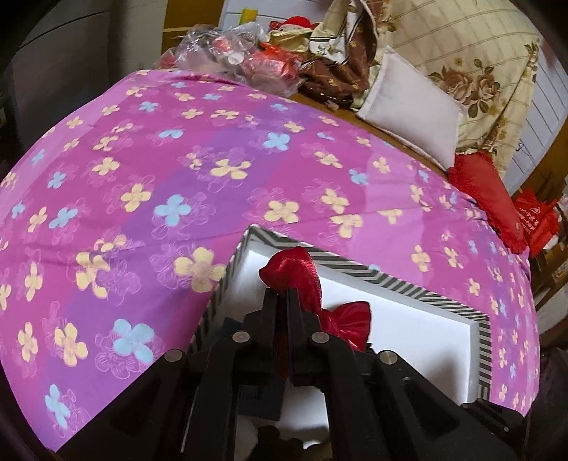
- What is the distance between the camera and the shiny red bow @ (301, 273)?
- approximately 11.9 centimeters
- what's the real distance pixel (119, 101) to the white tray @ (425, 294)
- approximately 57.4 centimeters
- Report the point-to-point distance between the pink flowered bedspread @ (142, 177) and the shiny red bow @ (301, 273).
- approximately 21.9 centimeters
